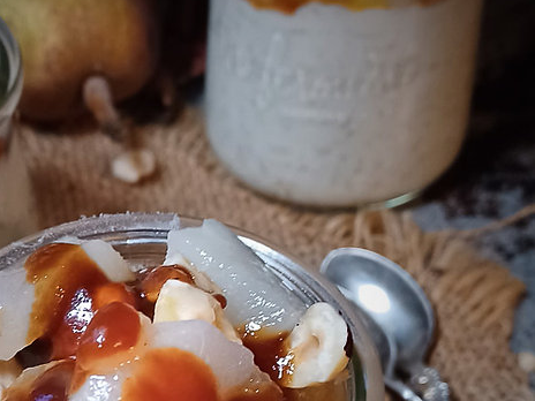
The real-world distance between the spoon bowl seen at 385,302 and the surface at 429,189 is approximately 6cm.
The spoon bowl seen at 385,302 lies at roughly 37cm from the camera.
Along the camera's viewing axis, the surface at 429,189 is 42cm out.
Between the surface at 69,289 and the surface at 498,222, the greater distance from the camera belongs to the surface at 498,222.
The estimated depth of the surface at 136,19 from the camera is 43cm.
